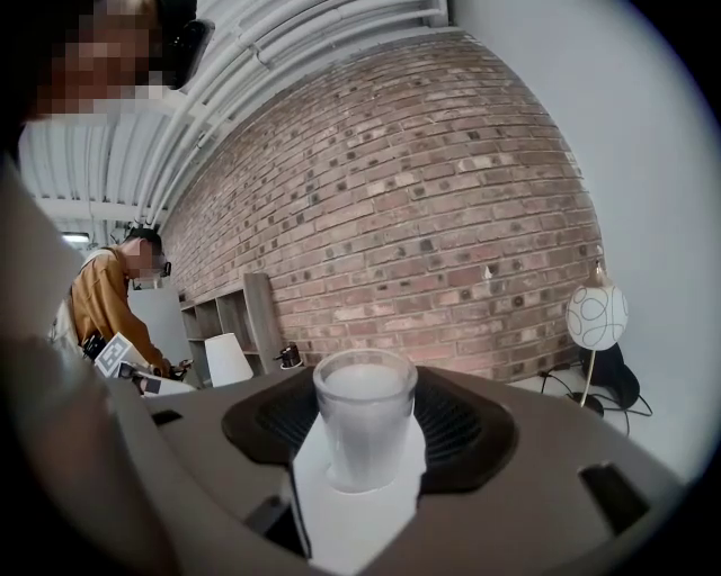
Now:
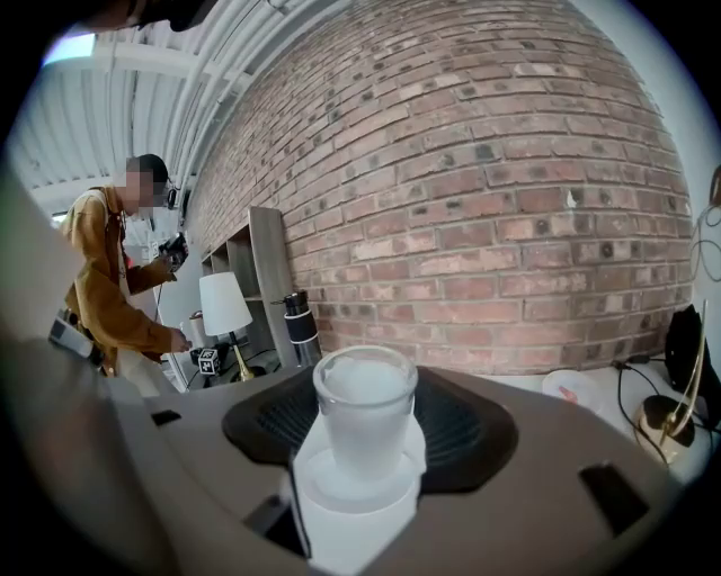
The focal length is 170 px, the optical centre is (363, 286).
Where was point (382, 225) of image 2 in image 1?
[355, 296]
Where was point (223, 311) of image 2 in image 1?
[230, 369]
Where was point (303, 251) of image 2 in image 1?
[290, 310]
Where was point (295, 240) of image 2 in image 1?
[283, 301]
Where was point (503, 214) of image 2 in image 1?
[438, 289]
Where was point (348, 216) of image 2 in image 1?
[329, 287]
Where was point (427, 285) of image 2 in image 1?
[390, 337]
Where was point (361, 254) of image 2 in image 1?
[340, 316]
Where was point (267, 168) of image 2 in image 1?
[251, 231]
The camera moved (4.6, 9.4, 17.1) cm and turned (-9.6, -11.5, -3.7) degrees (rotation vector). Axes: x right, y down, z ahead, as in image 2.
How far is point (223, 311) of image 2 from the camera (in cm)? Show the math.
Match in image 1: (230, 369)
Lens distortion: too large to triangulate
Depth ≈ 41.0 cm
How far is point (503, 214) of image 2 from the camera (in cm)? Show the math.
Match in image 1: (438, 289)
Lens distortion: too large to triangulate
Depth ≈ 27.6 cm
